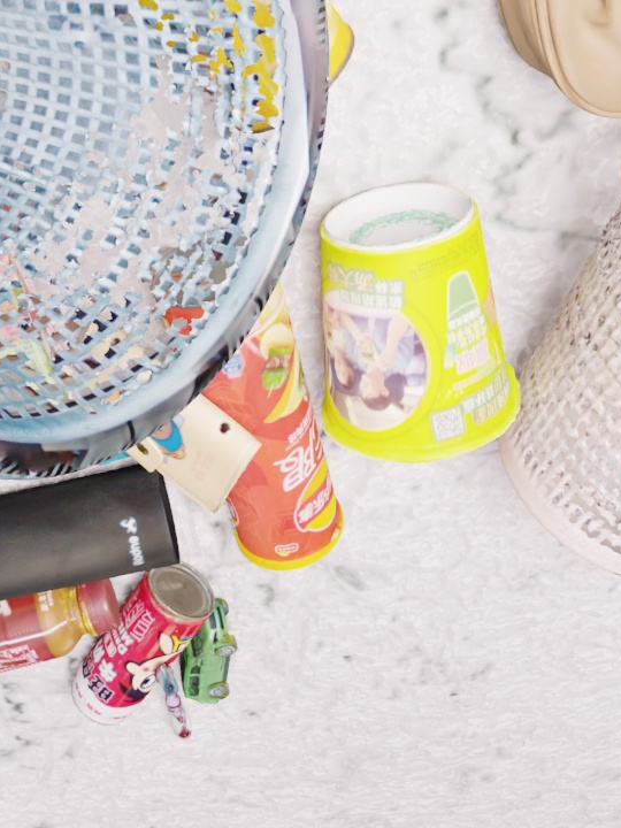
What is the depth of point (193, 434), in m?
0.592
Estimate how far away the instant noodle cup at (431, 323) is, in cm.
57.3
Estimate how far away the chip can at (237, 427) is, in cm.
62.2
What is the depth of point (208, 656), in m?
0.766
